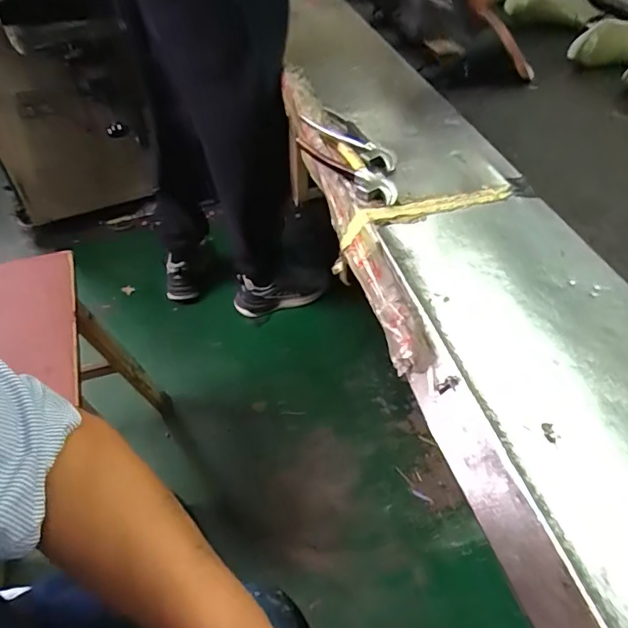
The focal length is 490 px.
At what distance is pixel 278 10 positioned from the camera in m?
0.787

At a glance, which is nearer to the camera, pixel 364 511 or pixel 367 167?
pixel 367 167

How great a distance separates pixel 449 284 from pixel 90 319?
65.8 centimetres

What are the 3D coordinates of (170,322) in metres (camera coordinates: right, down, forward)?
(-0.389, 0.024, 1.320)

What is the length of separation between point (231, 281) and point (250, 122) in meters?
0.397

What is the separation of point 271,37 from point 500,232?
61.5 cm

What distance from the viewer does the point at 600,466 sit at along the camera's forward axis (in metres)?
0.366

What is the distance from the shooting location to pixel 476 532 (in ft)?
3.141

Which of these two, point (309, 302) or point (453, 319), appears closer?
point (453, 319)

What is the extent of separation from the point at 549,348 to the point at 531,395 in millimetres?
57

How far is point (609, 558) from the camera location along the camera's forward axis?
32.3 centimetres

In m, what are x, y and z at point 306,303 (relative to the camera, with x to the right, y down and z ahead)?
(-0.021, -0.028, 1.340)

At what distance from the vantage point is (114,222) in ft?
5.277

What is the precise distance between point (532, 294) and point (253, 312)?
0.921 metres

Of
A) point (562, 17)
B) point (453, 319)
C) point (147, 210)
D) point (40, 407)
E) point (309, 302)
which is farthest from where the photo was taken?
point (147, 210)

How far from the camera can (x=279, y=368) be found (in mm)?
1386

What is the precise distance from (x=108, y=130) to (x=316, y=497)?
3.537ft

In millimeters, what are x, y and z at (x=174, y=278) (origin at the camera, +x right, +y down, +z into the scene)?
(-380, -96, 1330)

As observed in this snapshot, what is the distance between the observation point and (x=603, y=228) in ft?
1.935

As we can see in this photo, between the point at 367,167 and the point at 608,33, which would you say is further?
the point at 608,33

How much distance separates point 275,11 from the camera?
0.786m

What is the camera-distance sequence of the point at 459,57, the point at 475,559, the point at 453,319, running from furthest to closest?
1. the point at 475,559
2. the point at 459,57
3. the point at 453,319

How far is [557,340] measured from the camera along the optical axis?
0.448m
